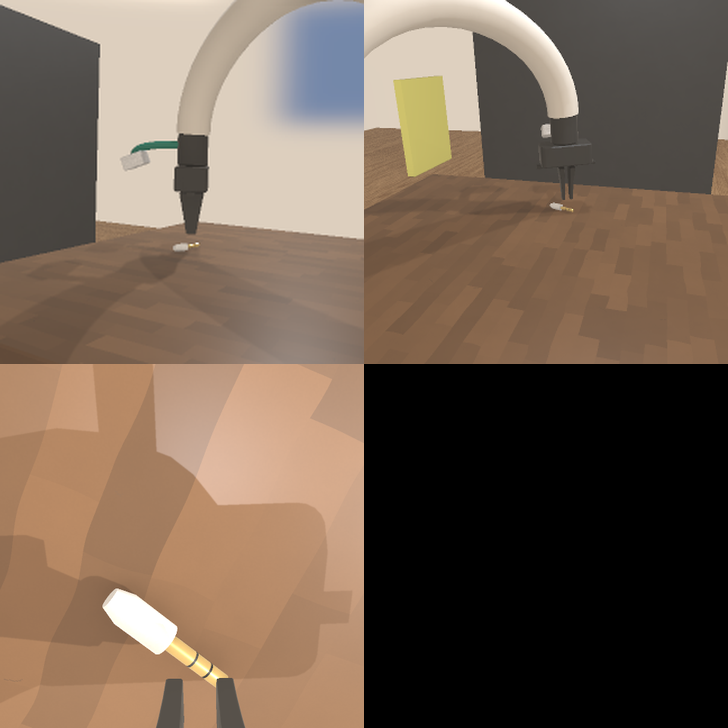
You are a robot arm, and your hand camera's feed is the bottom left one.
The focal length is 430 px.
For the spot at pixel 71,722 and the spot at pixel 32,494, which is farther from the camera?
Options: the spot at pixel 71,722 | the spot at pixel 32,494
the spot at pixel 71,722
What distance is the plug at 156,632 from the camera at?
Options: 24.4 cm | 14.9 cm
14.9 cm
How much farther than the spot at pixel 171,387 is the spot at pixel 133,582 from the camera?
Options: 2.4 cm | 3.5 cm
2.4 cm
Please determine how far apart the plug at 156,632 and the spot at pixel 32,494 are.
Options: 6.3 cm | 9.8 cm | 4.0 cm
6.3 cm
